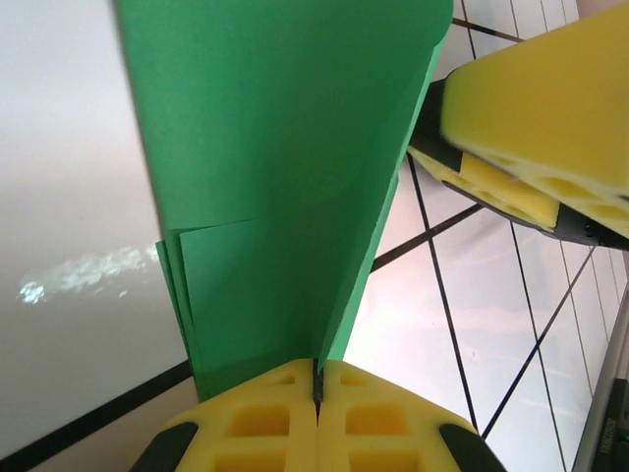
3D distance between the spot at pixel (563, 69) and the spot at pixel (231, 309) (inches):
3.3
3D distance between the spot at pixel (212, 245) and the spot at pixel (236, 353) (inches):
1.0
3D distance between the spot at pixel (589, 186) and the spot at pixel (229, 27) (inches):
3.3
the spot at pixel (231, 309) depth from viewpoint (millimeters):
92
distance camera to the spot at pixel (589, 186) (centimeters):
7.3
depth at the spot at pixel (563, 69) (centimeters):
6.9
